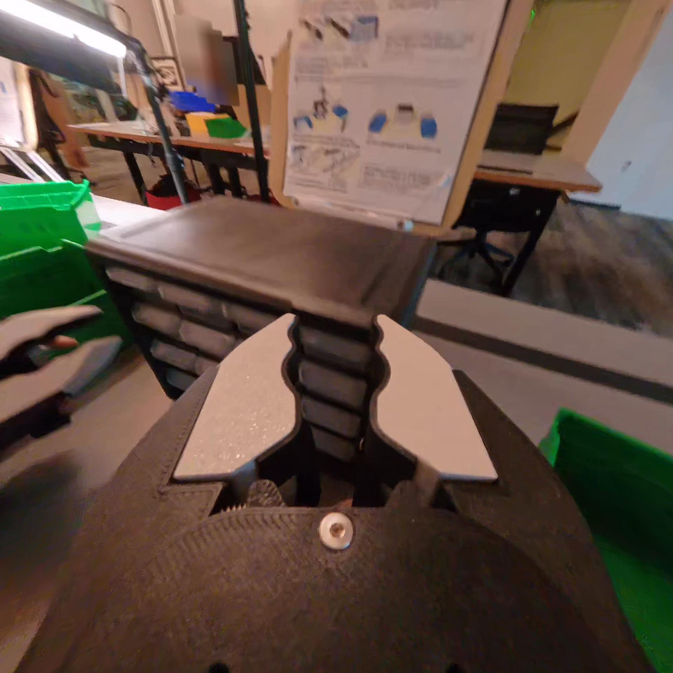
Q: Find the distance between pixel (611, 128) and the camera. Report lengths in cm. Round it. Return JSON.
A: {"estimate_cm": 310}
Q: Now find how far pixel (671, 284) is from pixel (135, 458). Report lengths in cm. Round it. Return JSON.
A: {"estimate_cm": 331}
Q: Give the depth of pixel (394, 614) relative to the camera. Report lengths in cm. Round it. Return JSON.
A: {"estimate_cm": 4}
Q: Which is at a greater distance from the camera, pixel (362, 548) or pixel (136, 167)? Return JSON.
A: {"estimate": "pixel (136, 167)"}
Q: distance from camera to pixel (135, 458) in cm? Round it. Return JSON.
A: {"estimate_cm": 7}
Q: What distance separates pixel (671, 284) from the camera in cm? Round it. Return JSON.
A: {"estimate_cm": 212}
